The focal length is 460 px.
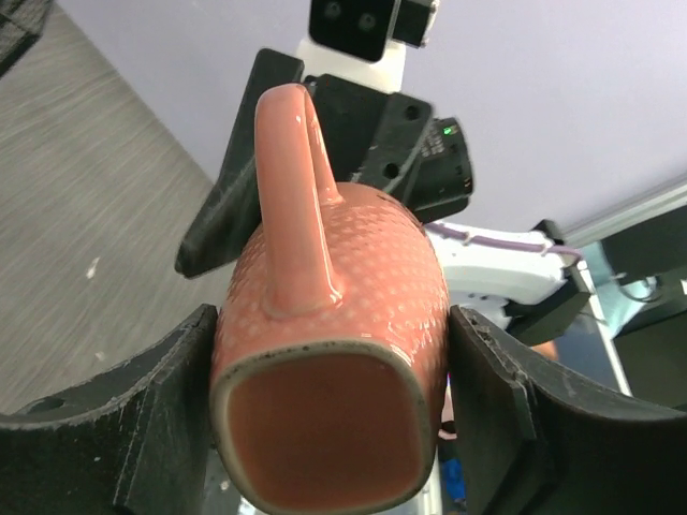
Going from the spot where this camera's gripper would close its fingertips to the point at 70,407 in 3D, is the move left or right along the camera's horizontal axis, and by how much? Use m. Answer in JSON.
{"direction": "left", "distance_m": 0.041}

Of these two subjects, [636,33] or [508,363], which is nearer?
[508,363]

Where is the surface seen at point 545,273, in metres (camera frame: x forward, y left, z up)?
(0.435, -0.192, -0.015)

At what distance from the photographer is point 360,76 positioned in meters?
0.239

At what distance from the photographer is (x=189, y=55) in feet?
2.148

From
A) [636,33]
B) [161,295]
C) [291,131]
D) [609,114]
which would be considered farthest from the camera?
[609,114]

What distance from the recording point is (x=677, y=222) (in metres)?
0.836

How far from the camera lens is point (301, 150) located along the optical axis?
0.113 metres

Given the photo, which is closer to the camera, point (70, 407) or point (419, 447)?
point (70, 407)

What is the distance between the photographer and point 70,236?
451 millimetres

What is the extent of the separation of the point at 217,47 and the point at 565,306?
1.828 feet

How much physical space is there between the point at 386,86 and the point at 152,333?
1.216 ft

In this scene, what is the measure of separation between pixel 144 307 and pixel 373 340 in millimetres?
449

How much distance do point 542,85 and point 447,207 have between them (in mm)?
433

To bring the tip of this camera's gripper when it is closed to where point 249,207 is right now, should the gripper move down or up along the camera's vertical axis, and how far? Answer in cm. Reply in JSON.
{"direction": "up", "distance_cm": 3.9}

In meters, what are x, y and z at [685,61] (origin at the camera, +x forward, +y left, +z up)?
(0.617, -0.466, 0.267)

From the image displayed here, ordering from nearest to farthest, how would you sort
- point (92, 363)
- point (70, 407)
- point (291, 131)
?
1. point (70, 407)
2. point (291, 131)
3. point (92, 363)

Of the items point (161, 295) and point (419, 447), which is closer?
point (419, 447)

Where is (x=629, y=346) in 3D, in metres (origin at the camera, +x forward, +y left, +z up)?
(4.201, -2.643, -0.818)

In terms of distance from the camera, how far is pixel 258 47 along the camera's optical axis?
645 millimetres

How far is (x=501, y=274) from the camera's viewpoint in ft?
1.389

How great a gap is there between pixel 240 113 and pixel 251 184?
0.042 m

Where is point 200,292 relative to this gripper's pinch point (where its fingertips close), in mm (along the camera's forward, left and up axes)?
(426, 176, -24)

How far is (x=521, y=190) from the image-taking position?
73.5 centimetres

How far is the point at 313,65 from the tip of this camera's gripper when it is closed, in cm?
14.9

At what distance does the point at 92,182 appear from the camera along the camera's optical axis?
0.504m

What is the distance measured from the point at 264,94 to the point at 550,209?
2.384ft
